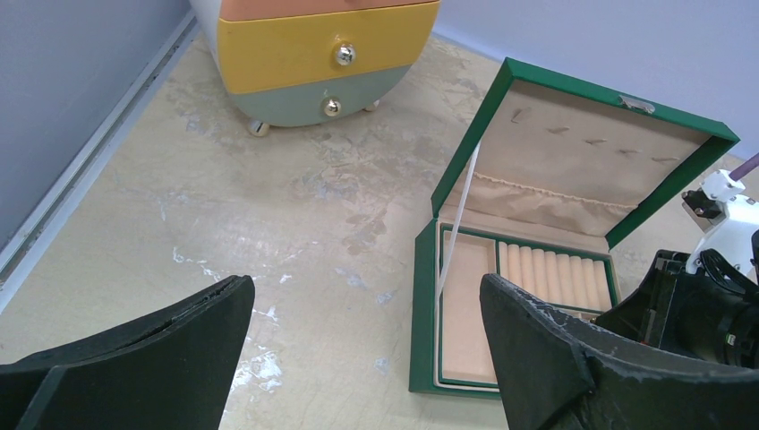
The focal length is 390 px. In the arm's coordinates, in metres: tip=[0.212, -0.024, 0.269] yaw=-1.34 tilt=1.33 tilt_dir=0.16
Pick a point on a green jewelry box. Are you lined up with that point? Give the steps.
Green jewelry box: pixel (578, 154)
Spot straight below the gripper: (307, 367)
Gap right in the image ~ 0.229 m
Gap up in the image ~ 0.182 m
Image right, in the arm's axes = (cos(yaw), sin(yaw)) = (cos(-1.34), sin(-1.34)) = (0.229, -0.973)
Image up, in the arm's axes = (-sin(yaw), cos(yaw)) = (0.973, 0.229)
Move = gap right * image right + gap up * image up = 0.229 * (0.229, -0.973) + 0.182 * (0.973, 0.229) = (0.230, -0.181) m
Goal = tip + move = (0.212, -0.024) + (0.230, -0.181) = (0.442, -0.205) m
Distance to move = sqrt(0.230**2 + (-0.181)**2) = 0.293 m
Lined up (within 0.02 m)? 0.293 >= 0.02, so no
